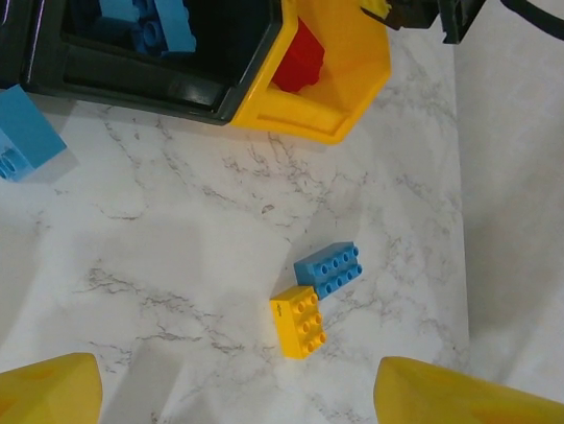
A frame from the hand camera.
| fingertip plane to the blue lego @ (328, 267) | 0.212m. |
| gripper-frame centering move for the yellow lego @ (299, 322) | Right by 0.045m; down by 0.125m. |
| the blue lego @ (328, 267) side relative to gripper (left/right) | Right. |
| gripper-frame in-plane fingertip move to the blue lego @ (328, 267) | Right by 0.072m; down by 0.103m. |
